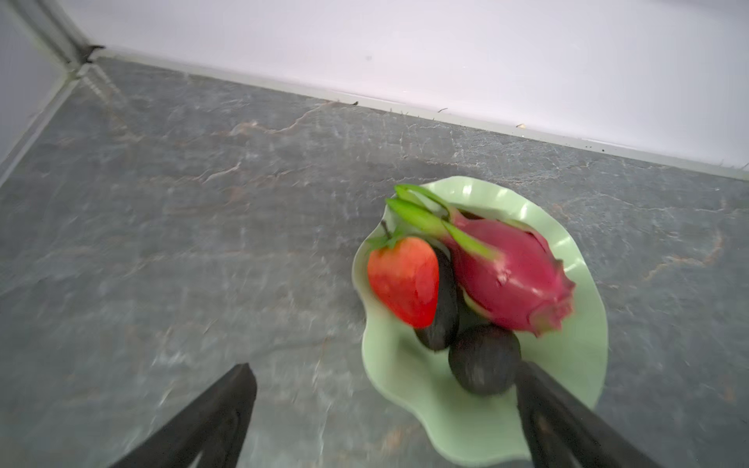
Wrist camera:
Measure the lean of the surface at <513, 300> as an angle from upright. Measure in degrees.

around 42 deg

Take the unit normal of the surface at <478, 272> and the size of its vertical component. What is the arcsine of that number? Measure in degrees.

around 24 deg

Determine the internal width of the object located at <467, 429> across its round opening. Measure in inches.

around 8.2in

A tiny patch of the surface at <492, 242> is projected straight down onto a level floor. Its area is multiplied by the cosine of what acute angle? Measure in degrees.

around 28 deg

